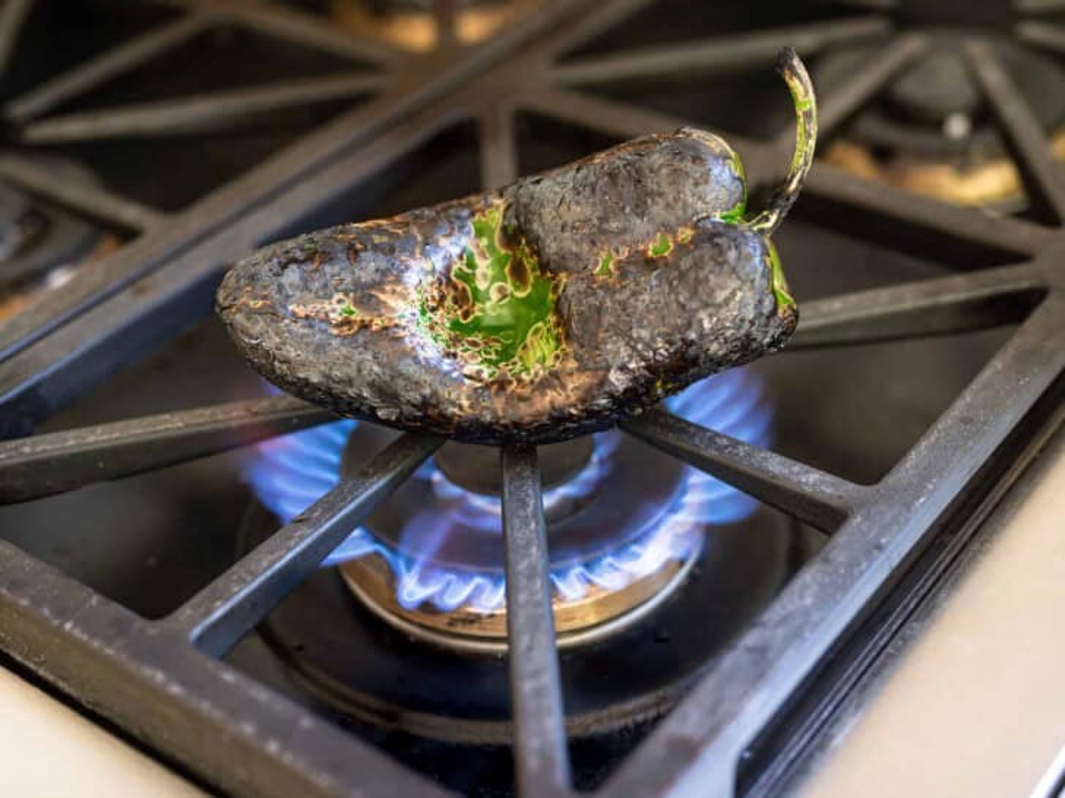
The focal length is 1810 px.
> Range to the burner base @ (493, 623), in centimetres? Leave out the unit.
40.2
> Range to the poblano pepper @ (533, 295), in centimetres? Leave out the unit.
40.2
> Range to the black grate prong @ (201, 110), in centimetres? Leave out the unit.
55.9
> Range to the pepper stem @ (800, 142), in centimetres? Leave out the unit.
39.7
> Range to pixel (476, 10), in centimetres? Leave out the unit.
62.0
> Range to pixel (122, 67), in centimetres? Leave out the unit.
59.2
